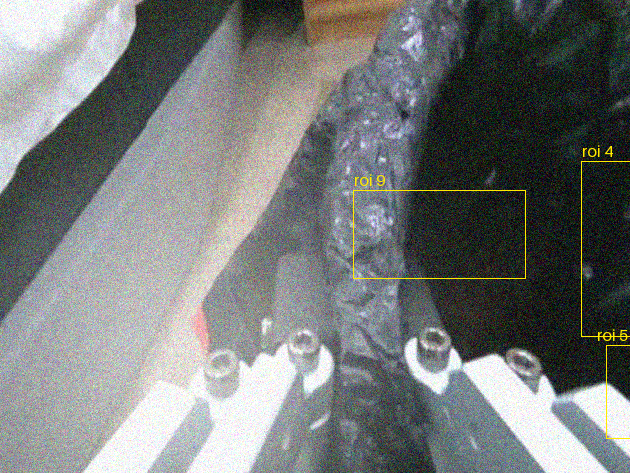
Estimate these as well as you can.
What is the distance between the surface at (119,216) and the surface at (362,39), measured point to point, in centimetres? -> About 85.6 centimetres
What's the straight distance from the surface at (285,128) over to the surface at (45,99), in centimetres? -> About 58.0 centimetres
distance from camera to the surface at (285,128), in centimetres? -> About 92.7 centimetres
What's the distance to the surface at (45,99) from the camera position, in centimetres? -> About 38.5 centimetres
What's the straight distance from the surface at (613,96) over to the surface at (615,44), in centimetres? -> About 1.5 centimetres
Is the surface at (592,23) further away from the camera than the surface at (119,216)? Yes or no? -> No
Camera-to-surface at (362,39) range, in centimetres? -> About 116.5 centimetres
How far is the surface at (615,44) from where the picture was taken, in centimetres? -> About 16.2 centimetres
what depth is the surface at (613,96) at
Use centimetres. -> About 16.7 centimetres
